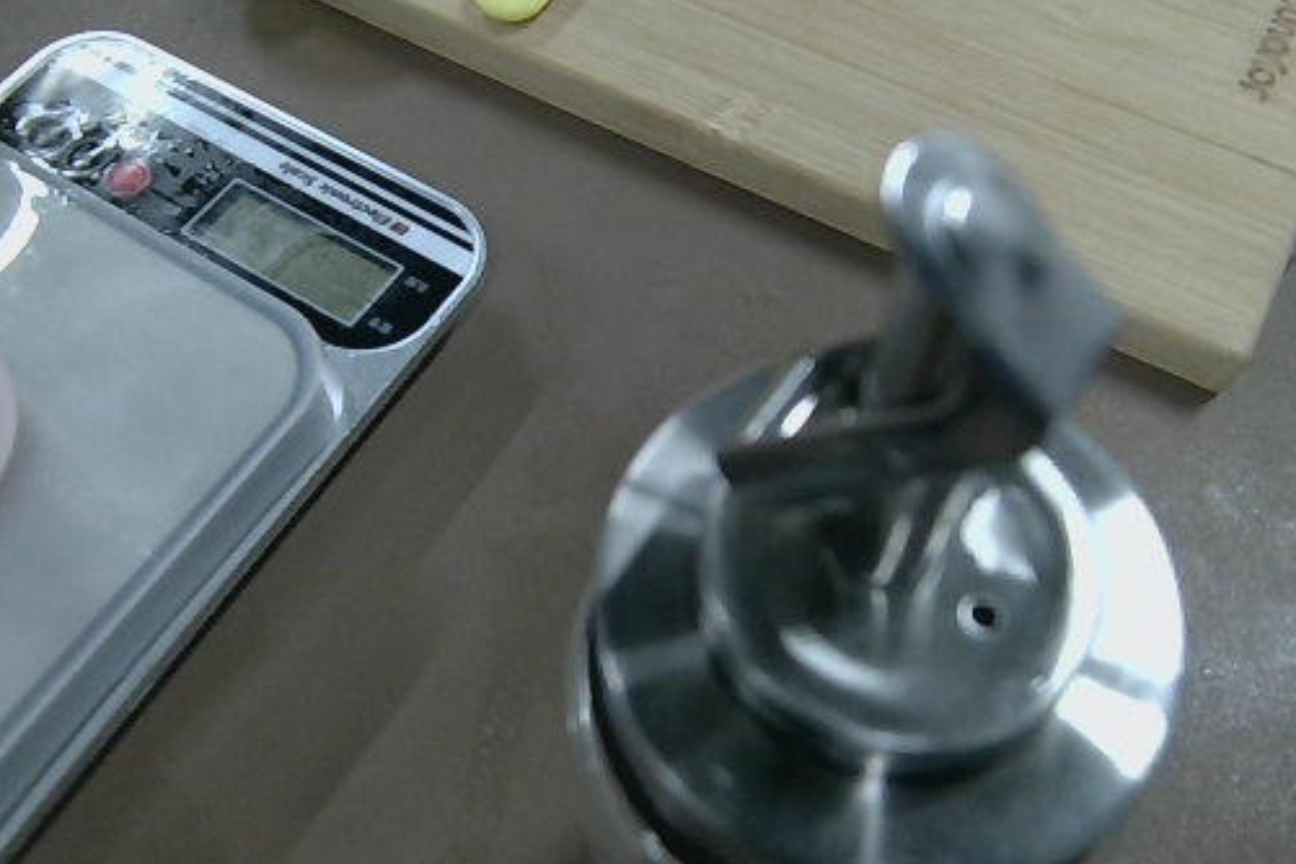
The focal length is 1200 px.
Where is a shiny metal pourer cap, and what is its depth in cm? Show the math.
Pixel: (885, 614)
Edge pixels: (707, 397), (1148, 773)
Size in pixels = sqrt((1148 - 707)**2 + (773 - 397)**2) = 580 px
Actual size ~ 4.9 cm
Distance = focal length * actual size / size in pixels = 1200 * 4.9 / 580 = 10.1 cm
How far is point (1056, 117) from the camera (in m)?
0.323
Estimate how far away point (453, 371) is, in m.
0.303
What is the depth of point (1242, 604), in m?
0.274
